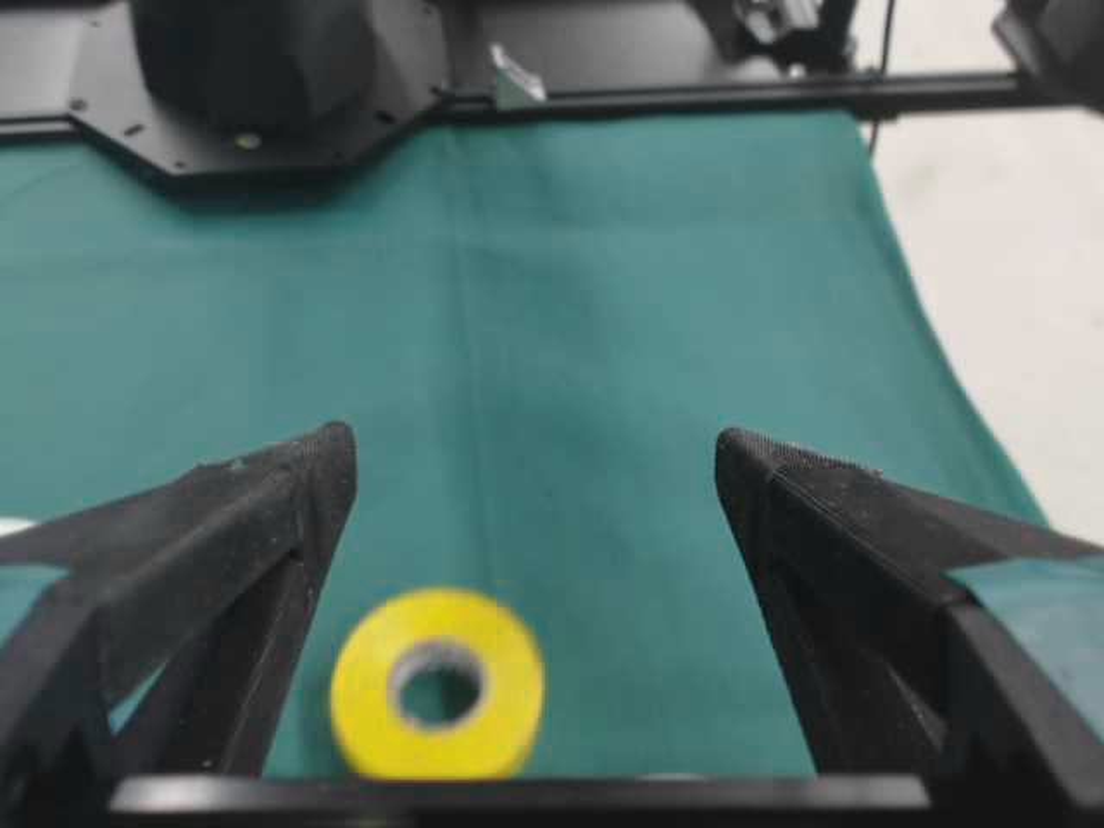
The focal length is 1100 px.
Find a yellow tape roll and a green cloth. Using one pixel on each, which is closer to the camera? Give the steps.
Yellow tape roll: pixel (423, 630), depth ≈ 40.2 cm
Green cloth: pixel (539, 311), depth ≈ 53.7 cm
Comparison: 40.2 < 53.7
Answer: yellow tape roll
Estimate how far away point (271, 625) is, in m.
0.14
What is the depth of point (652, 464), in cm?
48.1
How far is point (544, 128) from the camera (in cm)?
63.0
